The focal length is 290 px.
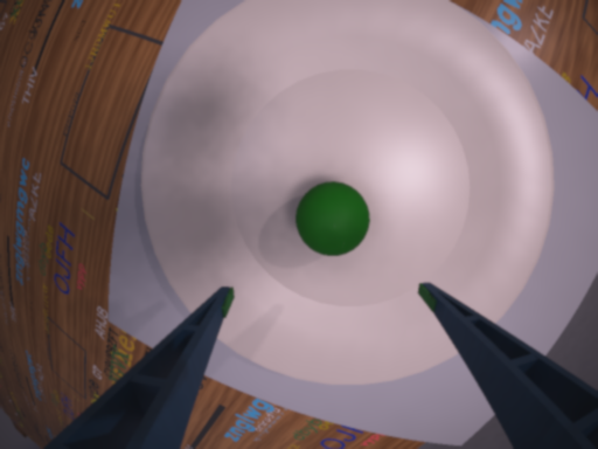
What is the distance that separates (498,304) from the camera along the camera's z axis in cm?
15.9

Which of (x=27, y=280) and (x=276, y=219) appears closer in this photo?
(x=276, y=219)

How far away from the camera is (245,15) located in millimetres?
134

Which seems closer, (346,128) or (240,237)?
(346,128)

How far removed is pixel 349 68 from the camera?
0.500ft

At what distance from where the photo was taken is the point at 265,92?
0.528 ft

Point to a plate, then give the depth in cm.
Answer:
(373,130), 16.0 cm

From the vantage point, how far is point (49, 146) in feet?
0.645

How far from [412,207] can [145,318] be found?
230 mm

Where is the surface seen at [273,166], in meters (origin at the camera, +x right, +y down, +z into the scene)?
(-0.015, -0.035, 0.173)

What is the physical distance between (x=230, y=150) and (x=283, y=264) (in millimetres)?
80

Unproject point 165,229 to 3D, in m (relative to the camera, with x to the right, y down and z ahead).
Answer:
(-0.086, 0.003, 0.175)

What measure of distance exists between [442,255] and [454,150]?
6.7 centimetres

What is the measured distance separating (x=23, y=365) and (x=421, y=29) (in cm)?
69.3

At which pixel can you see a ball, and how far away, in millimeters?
(332, 219), 137 millimeters

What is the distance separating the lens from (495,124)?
0.462 ft

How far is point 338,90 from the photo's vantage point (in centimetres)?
15.7

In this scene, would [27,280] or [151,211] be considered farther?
[27,280]

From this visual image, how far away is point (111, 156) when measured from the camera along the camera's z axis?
0.625ft
